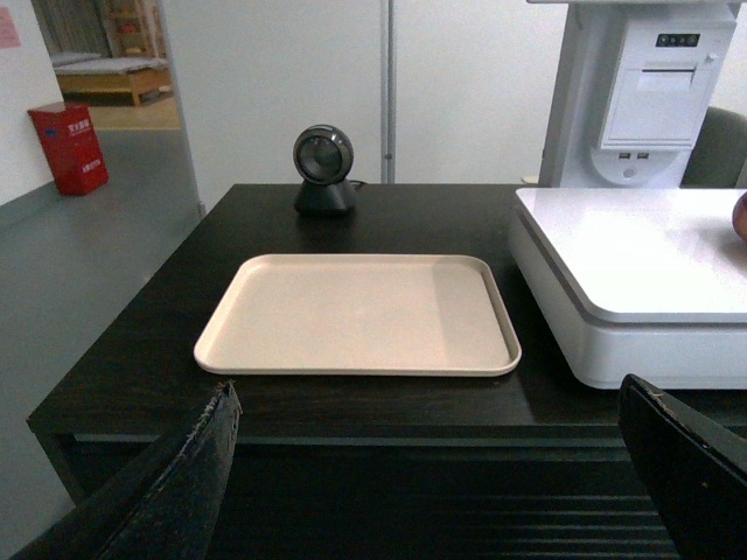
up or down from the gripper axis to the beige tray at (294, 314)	Down.
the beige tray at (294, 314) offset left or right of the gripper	Left: 0.103 m.
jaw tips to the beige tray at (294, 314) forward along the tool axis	0.343 m.
